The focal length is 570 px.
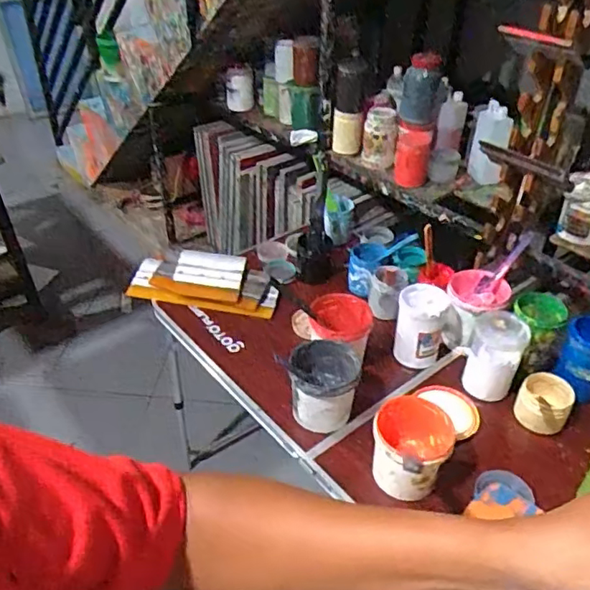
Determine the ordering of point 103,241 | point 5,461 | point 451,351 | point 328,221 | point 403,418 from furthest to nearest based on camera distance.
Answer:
1. point 103,241
2. point 328,221
3. point 451,351
4. point 403,418
5. point 5,461

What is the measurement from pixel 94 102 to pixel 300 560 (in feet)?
8.359

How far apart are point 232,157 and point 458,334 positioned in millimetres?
1159

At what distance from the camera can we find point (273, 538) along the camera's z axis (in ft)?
1.213

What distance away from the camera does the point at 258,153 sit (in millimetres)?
2010

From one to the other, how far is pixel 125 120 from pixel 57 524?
2.288m

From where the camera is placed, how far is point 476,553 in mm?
327

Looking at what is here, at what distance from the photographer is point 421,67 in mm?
1573

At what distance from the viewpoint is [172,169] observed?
7.799 ft

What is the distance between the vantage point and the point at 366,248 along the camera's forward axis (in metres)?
1.339

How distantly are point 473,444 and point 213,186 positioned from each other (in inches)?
58.17

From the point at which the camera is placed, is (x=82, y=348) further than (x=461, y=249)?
Yes

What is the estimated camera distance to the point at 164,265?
130.8cm

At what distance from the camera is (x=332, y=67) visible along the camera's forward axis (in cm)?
166.7

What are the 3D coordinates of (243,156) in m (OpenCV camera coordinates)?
(-0.185, -0.499, 2.039)

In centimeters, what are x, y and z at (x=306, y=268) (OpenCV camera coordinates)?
(3.0, -6.6, 142.9)

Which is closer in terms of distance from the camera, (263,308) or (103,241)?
(263,308)

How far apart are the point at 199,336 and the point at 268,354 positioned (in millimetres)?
158

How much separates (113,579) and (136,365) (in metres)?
1.698

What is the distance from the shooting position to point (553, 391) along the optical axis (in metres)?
1.022

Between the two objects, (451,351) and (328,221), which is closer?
(451,351)

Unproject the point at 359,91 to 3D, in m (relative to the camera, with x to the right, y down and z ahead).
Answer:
(0.188, -0.587, 1.632)

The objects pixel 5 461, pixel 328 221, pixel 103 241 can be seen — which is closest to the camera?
pixel 5 461
